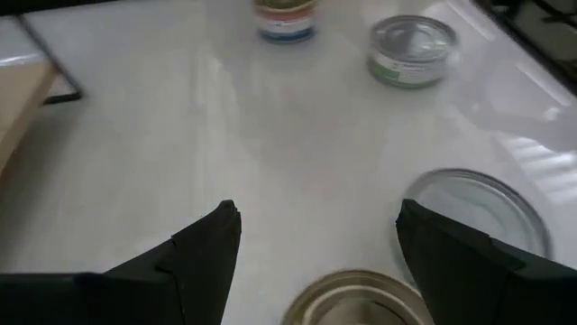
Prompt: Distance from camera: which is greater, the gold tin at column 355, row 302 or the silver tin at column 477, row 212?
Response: It would be the silver tin.

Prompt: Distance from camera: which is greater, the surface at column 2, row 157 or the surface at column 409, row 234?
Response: It would be the surface at column 2, row 157.

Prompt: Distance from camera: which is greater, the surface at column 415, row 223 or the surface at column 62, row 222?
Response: It would be the surface at column 62, row 222.

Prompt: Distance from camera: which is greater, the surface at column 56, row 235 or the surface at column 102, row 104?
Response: It would be the surface at column 102, row 104.

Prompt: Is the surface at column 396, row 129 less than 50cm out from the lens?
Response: yes

